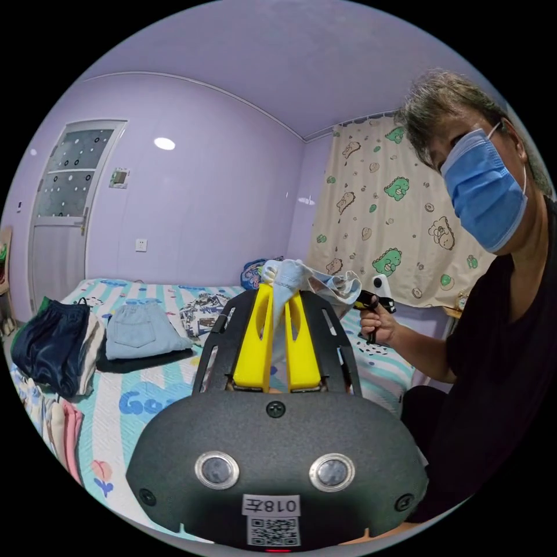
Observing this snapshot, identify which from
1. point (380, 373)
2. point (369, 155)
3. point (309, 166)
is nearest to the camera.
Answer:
point (380, 373)

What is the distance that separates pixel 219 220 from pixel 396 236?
1889 millimetres

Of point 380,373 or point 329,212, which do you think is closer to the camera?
point 380,373

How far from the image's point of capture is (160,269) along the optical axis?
4.714 feet

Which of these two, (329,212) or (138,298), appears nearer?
(138,298)

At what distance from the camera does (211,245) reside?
1761 mm

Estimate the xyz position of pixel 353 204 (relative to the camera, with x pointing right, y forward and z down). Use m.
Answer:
(0.816, 1.584, -0.876)

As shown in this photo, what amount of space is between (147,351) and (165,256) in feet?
4.32

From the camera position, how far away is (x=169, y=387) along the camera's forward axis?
0.41 metres

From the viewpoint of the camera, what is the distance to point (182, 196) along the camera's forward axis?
138.9cm

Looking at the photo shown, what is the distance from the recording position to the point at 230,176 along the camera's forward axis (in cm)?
165.9

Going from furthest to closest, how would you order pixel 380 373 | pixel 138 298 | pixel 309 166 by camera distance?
pixel 309 166 → pixel 138 298 → pixel 380 373

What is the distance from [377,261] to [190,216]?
77.53 inches

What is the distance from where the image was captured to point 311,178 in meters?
2.14

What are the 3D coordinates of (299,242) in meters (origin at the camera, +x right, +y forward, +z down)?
(0.277, 2.323, -0.602)

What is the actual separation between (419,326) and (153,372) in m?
1.97

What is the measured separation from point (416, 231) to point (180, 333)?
1.96m

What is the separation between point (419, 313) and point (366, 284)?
607 millimetres

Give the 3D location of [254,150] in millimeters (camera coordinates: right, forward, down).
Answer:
(-340, 1723, -1758)

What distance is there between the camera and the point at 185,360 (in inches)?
22.66

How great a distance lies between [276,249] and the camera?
2.40 metres

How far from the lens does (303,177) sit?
2.26 m

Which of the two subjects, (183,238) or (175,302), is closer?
(175,302)
